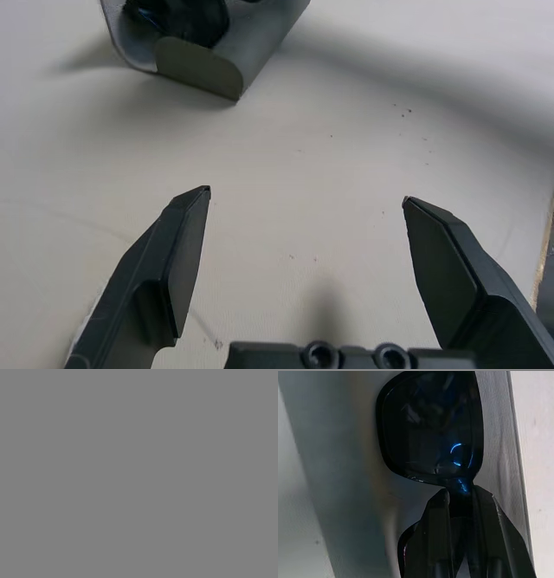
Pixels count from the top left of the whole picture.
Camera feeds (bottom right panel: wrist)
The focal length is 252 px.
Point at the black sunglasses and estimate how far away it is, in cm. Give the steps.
Location: (430, 413)
Edge pixels: (389, 467), (482, 454)
Span in the image = √((482 - 389)² + (467 - 454)²) = 94 px
Physical span ≈ 4.7 cm
Depth = focal length · physical span / span in the image = 252 · 4.7 / 94 = 12.6 cm
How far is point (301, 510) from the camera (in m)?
0.111
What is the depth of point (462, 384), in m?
0.123
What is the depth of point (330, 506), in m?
0.118
